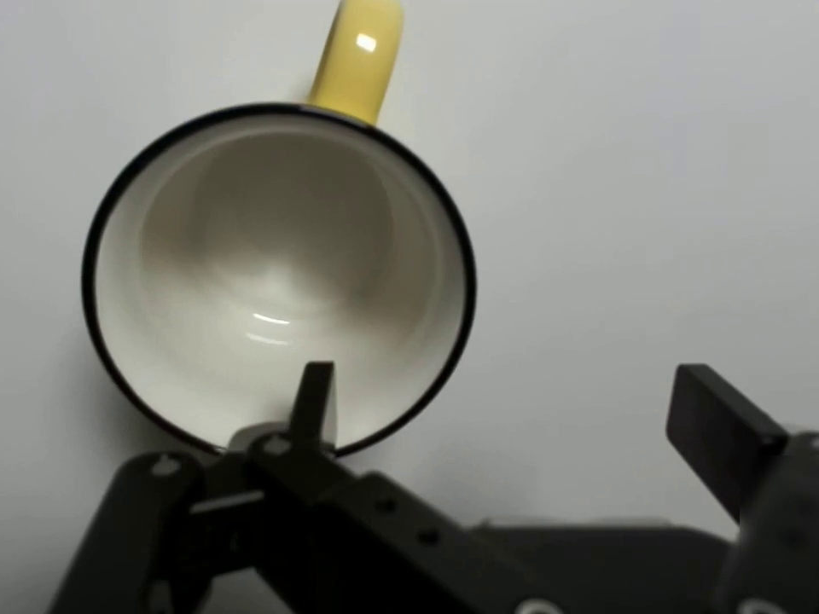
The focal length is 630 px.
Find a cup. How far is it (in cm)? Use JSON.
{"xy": [278, 254], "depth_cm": 23.4}
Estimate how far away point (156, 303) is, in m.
0.186
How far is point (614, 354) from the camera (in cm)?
27.3
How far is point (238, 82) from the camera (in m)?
0.213
